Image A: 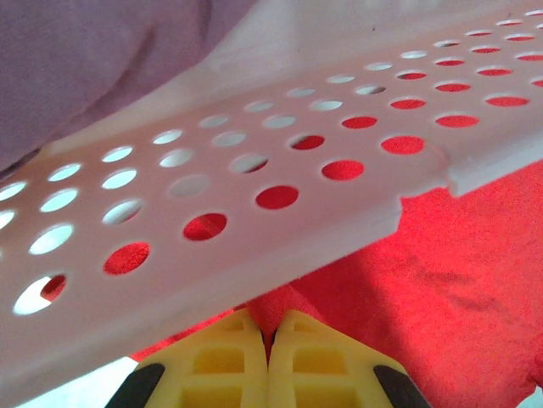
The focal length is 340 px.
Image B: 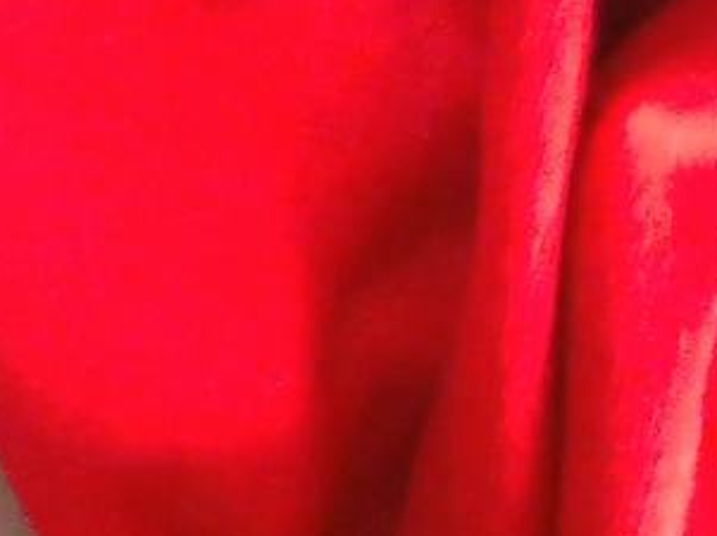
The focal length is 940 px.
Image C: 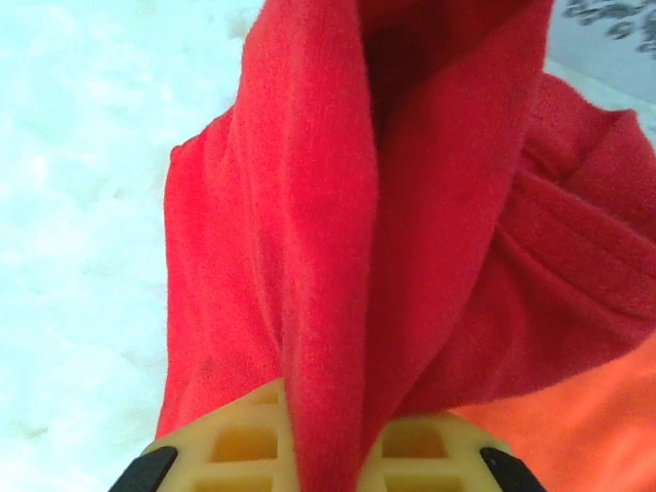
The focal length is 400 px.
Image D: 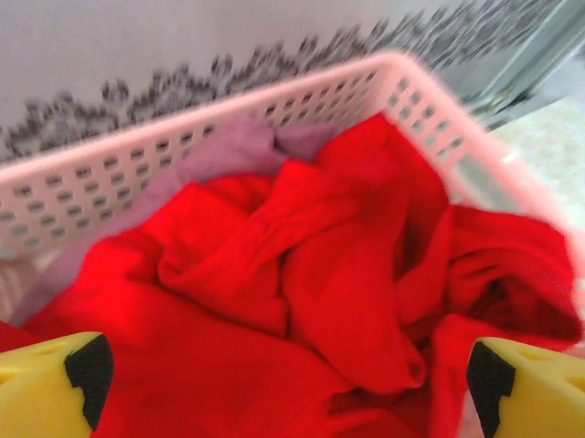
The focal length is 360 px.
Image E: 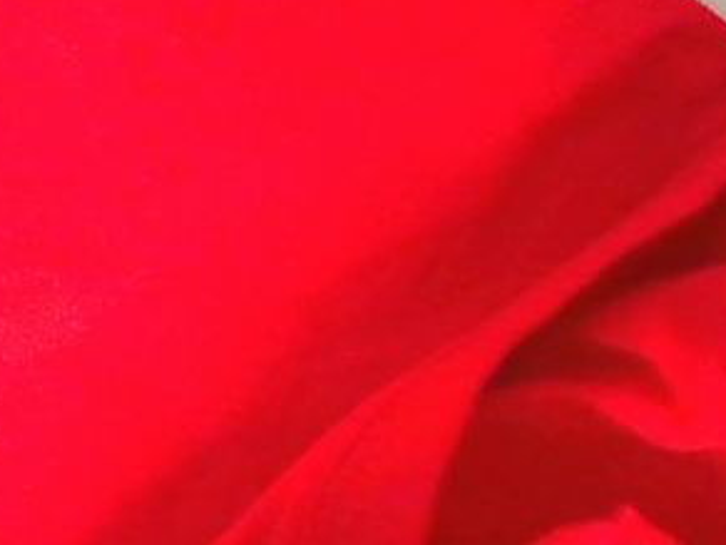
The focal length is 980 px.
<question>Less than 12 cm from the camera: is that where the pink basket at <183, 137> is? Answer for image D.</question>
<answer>nope</answer>
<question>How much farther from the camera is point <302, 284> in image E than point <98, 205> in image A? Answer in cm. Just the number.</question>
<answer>9.0</answer>
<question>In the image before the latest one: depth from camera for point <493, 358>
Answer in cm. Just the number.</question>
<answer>8.4</answer>
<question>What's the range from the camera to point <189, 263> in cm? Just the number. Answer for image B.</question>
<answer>8.5</answer>
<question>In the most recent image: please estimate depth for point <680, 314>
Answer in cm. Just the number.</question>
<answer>15.9</answer>
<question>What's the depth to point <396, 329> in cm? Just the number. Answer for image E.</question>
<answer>18.0</answer>
